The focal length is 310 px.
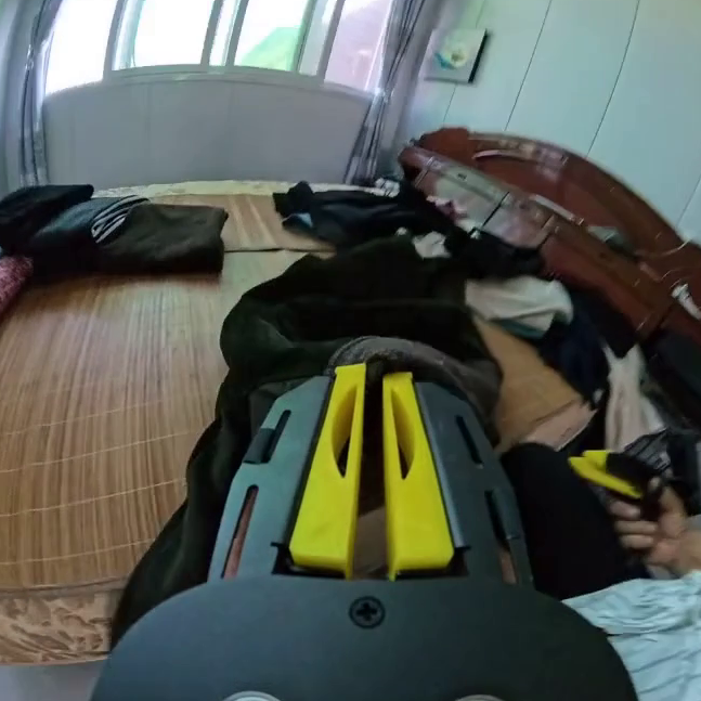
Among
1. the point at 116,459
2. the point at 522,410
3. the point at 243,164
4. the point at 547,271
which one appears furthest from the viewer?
the point at 243,164

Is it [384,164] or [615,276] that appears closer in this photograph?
[615,276]

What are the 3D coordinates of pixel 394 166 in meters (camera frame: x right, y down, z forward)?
(0.391, -1.724, 2.558)

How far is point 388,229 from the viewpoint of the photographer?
1.120 m

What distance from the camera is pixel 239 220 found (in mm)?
1137

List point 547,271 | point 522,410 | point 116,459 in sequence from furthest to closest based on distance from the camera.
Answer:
point 547,271, point 522,410, point 116,459

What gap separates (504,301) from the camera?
965 millimetres

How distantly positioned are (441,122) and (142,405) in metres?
2.890

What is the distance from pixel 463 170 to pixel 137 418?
2.272 meters

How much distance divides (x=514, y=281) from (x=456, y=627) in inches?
48.06

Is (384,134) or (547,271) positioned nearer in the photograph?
(547,271)

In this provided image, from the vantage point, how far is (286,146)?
2.347 m

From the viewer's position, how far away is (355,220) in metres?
1.085

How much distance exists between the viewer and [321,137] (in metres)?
2.415

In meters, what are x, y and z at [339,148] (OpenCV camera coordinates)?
(-0.123, -1.911, 2.562)

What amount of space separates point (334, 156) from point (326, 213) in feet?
6.506

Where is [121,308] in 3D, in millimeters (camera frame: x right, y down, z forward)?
(-547, -110, 614)

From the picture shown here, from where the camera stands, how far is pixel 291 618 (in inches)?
1.62

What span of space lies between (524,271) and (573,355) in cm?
43.6

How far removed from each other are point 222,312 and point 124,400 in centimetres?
29.9

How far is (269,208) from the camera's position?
1313mm

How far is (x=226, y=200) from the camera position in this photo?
132.9 cm

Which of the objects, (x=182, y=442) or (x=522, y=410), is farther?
(x=522, y=410)
